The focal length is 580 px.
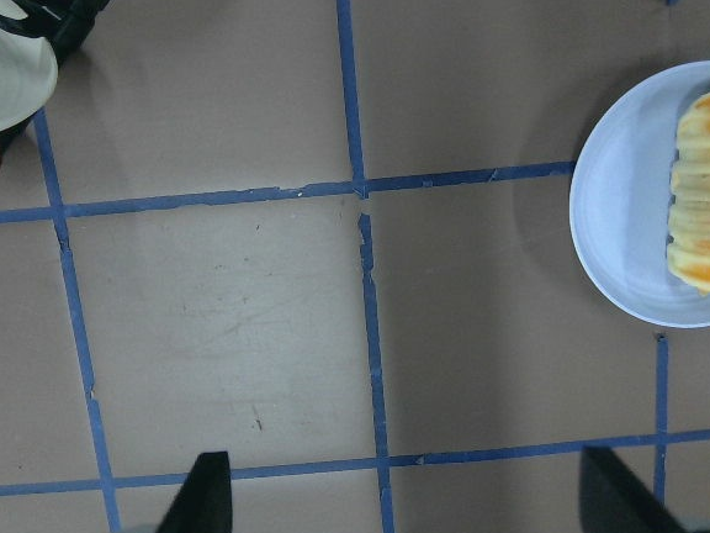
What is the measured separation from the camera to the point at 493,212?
1.504 feet

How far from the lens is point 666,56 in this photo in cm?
42.6

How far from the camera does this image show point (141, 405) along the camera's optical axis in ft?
1.64

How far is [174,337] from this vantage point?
1.590ft

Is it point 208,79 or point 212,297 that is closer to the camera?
point 208,79

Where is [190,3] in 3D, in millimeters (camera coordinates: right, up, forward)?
(-120, 192, 418)

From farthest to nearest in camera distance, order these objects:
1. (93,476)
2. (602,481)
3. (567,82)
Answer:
(93,476), (567,82), (602,481)

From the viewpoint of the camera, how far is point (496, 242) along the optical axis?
465mm

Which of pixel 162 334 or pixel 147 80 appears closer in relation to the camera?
pixel 147 80

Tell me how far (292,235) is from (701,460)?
41.5 centimetres

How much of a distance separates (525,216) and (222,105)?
252 mm

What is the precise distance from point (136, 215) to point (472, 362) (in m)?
0.30

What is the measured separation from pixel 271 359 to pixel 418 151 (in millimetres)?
211

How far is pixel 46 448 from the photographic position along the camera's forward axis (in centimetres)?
50.9

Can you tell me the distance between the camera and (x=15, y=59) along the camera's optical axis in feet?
1.31

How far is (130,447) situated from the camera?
1.667 feet

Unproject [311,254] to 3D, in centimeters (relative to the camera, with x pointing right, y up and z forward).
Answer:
(-3.5, 1.0, 46.7)

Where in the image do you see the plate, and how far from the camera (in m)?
(618, 225), 0.459 m
